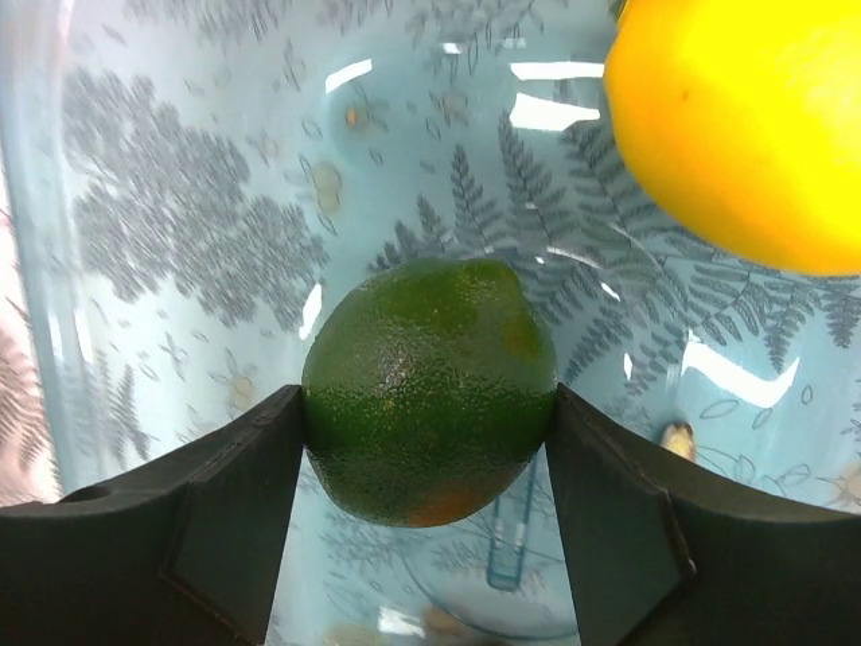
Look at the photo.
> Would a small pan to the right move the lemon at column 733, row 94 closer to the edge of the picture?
no
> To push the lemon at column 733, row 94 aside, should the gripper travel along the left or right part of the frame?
right
